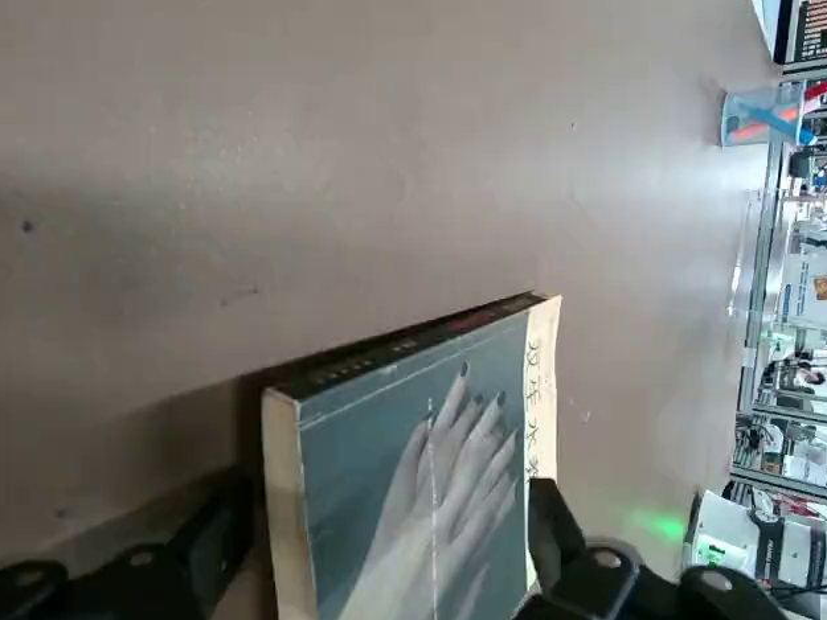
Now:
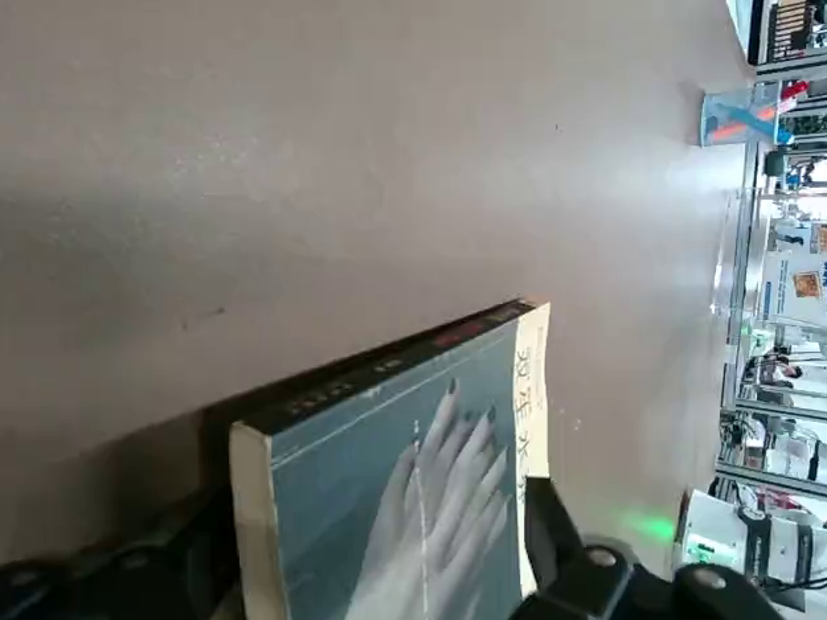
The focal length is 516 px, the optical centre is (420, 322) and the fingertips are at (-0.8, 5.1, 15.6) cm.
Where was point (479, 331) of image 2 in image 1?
[492, 319]
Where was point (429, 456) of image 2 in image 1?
[441, 433]
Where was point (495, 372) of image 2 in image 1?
[506, 359]
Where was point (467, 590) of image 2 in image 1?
[474, 564]
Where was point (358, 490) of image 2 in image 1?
[375, 458]
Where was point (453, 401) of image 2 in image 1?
[464, 383]
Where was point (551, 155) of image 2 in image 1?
[566, 154]
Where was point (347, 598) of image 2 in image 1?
[362, 557]
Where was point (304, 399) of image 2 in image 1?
[328, 371]
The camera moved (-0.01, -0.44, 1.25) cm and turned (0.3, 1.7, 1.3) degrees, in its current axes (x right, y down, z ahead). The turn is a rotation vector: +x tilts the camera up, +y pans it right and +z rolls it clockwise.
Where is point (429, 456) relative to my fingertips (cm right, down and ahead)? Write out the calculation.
In image 1: (441, 433)
Lens distortion: small
Without the rotation = (441, 433) rotated by (-0.3, -1.7, -1.3) degrees = (428, 435)
Shift in y = 435 - 456 = -21 px
Pixels from centre = 435 - 322 = 113 px
Depth = (focal length * move down - pixels from centre * move ahead) / shift = (516 * (-0.44) - 113 * 1.25) / (-21) = (-227.04 - 141.25) / (-21) = -368.29 / (-21) = 17.5 cm
Right of the camera = (x - centre x) * depth / focal length = (429 - 420) * 17.5 / 516 = 0.3 cm
Down from the camera = (y - centre y) * depth / focal length = (456 - 322) * 17.5 / 516 = 4.5 cm
From the fingertips = (right, down, depth) - fingertips = (0.3, 4.5, 17.5) - (-0.8, 5.1, 15.6) = (1.1, -0.6, 1.9) cm
Would closing now pinch that exact spot? no
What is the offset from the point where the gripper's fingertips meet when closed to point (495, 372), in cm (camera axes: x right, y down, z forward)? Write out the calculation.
In image 1: (506, 359)
Lens distortion: small
Without the rotation = (506, 359) rotated by (-0.3, -1.7, -1.3) degrees = (491, 360)
Shift in y = 360 - 372 = -12 px
Pixels from centre = 360 - 322 = 38 px
Depth = (focal length * move down - pixels from centre * move ahead) / shift = (516 * (-0.44) - 38 * 1.25) / (-12) = (-227.04 - 47.5) / (-12) = -274.54 / (-12) = 22.9 cm
Right of the camera = (x - centre x) * depth / focal length = (495 - 420) * 22.9 / 516 = 3.3 cm
Down from the camera = (y - centre y) * depth / focal length = (372 - 322) * 22.9 / 516 = 2.2 cm
From the fingertips = (right, down, depth) - fingertips = (3.3, 2.2, 22.9) - (-0.8, 5.1, 15.6) = (4.1, -2.9, 7.3) cm
Would closing now pinch that exact spot? no
